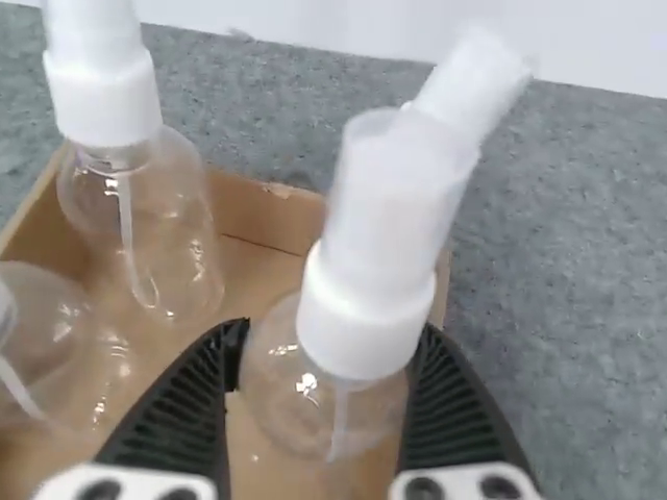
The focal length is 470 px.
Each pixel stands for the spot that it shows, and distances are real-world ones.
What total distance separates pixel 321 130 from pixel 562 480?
28.0 centimetres

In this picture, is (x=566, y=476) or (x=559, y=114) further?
(x=559, y=114)

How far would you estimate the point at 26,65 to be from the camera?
1.188ft

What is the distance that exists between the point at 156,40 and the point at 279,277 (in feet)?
0.799

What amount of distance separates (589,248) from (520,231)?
4.8cm

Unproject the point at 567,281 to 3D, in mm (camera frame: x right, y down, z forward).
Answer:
(147, 20, 308)

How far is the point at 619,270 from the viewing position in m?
0.317

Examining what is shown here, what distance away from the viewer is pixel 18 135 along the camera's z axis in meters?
0.333

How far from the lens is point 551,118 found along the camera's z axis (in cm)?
38.1

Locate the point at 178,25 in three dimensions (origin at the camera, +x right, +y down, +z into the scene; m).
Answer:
(-0.138, -0.190, 0.397)

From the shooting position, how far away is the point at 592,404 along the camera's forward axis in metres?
0.269

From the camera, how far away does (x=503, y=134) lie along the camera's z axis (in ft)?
1.207

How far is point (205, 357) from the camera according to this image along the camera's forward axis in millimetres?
110

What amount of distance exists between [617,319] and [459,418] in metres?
0.255

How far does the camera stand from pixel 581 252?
0.321 metres

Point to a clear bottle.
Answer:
[314,400]

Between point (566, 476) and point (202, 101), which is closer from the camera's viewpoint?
point (566, 476)

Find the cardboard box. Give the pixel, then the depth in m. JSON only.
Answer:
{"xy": [266, 223], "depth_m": 0.292}

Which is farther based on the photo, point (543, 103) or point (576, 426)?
point (543, 103)
